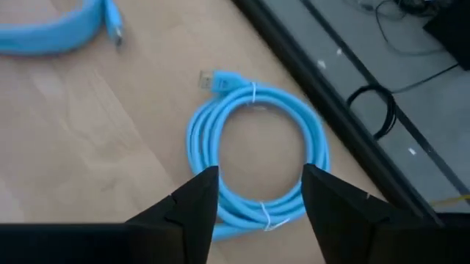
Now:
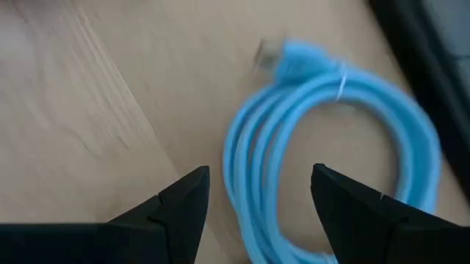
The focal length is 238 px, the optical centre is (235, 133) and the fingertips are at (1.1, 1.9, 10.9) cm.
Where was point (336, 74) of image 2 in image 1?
[249, 87]
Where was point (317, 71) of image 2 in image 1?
[235, 84]
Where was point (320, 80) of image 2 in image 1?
[239, 91]
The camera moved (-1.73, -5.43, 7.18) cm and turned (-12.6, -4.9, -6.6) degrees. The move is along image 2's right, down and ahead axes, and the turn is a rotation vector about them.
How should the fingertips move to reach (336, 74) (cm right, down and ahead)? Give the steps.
In image 1: (249, 87)
Lens distortion: small
With the camera's turn undone = (249, 87) rotated by (12.6, 4.9, 6.6) degrees = (280, 32)
Parallax in x = 280 − 336 = -56 px
Pixels from centre = 280 − 235 = 45 px
Depth = (focal length × move right − pixels from centre × move ahead) / parallax = (238 × (-1.73) − 45 × 7.18) / (-56) = (-411.74 − 323.1) / (-56) = -734.84 / (-56) = 13.1 cm
Right of the camera = (x − centre x) × depth / focal length = (336 − 235) × 13.1 / 238 = 5.6 cm
Down from the camera = (y − centre y) × depth / focal length = (74 − 133) × 13.1 / 238 = -3.2 cm
From the fingertips = (right, down, depth) − fingertips = (5.6, -3.2, 13.1) − (1.1, 1.9, 10.9) = (4.5, -5.1, 2.2) cm
Between the fingers? no
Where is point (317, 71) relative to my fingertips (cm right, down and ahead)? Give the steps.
In image 1: (235, 84)
Lens distortion: small
With the camera's turn undone = (235, 84) rotated by (12.6, 4.9, 6.6) degrees = (265, 27)
Parallax in x = 265 − 317 = -52 px
Pixels from centre = 265 − 235 = 30 px
Depth = (focal length × move right − pixels from centre × move ahead) / parallax = (238 × (-1.73) − 30 × 7.18) / (-52) = (-411.74 − 215.4) / (-52) = -627.14 / (-52) = 12.1 cm
Right of the camera = (x − centre x) × depth / focal length = (317 − 235) × 12.1 / 238 = 4.2 cm
Down from the camera = (y − centre y) × depth / focal length = (71 − 133) × 12.1 / 238 = -3.2 cm
From the fingertips = (right, down, depth) − fingertips = (4.2, -3.2, 12.1) − (1.1, 1.9, 10.9) = (3.1, -5.1, 1.2) cm
Between the fingers? no
